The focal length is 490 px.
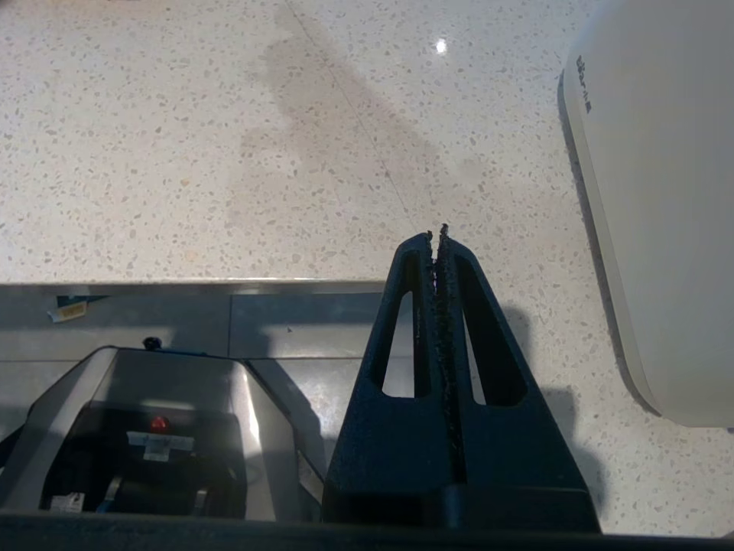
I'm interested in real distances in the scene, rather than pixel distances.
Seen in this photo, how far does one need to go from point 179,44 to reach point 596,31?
253 mm

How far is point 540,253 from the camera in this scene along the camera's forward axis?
11.46 inches

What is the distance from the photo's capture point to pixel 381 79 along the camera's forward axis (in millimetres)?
315

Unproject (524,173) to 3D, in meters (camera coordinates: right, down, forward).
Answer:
(0.098, -0.063, 0.302)

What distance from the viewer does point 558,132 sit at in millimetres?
308

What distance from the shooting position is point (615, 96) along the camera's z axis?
250mm

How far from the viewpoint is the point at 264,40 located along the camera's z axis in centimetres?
32.2

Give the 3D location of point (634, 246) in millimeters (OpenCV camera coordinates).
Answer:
(134, -15, 241)

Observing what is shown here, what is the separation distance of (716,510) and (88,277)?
14.79 inches

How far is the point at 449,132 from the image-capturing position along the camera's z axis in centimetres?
30.7

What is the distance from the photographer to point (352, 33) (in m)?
0.323

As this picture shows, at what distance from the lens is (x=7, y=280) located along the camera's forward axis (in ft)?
0.931

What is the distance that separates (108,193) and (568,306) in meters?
0.279

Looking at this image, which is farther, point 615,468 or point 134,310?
point 134,310

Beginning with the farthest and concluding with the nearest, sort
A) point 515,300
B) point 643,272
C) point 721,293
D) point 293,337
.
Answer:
point 293,337, point 515,300, point 643,272, point 721,293

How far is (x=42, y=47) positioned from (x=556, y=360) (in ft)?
1.221

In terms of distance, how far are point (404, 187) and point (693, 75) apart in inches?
6.07

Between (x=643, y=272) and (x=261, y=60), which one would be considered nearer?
(x=643, y=272)

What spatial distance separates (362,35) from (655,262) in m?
0.226

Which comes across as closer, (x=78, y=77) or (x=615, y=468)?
(x=615, y=468)

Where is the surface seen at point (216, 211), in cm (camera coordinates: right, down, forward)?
(-8.8, -3.7, 29.5)

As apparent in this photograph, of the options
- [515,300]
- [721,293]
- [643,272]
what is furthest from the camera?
[515,300]

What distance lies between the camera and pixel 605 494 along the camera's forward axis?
26.3 cm
